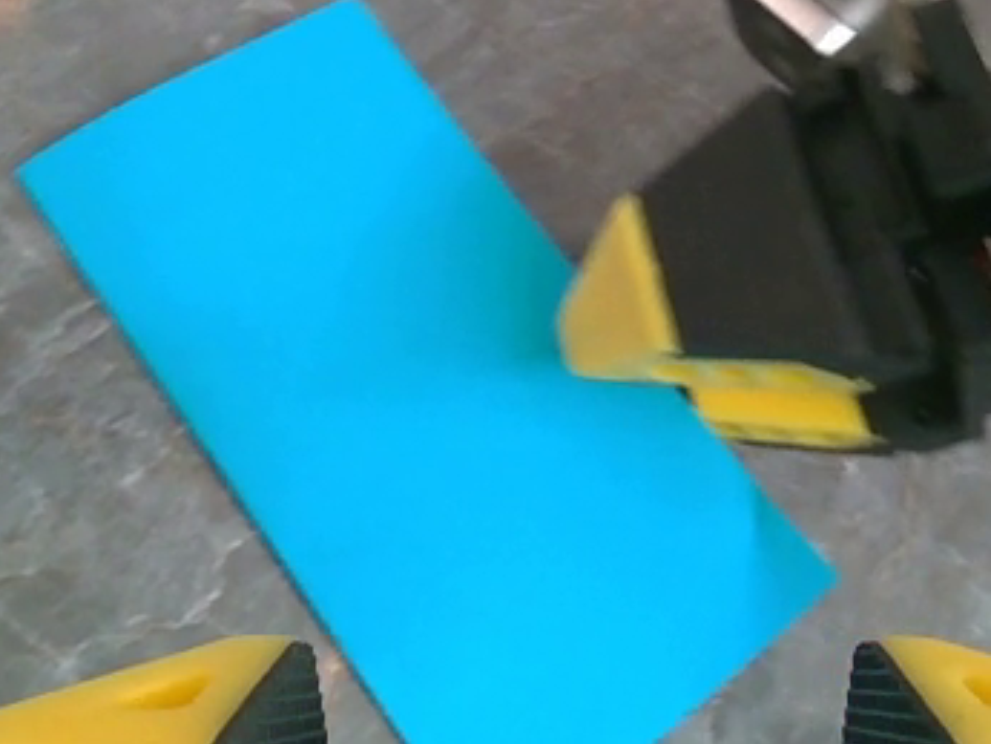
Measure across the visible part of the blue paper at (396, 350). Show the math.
Real size ≈ 19.9 cm
Endpoints: (196, 73), (668, 727)
Size in the image = sqrt((668 - 196)^2 + (727 - 73)^2) = 807 px
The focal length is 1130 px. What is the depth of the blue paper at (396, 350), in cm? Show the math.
Distance from the camera = focal length * real size / size in the image = 1130 * 19.9 / 807 = 27.9 cm
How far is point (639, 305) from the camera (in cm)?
22.2
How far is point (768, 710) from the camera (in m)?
0.28
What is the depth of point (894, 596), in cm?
31.1
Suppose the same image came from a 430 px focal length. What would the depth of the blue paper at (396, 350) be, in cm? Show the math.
Distance from the camera = focal length * real size / size in the image = 430 * 19.9 / 807 = 10.6 cm
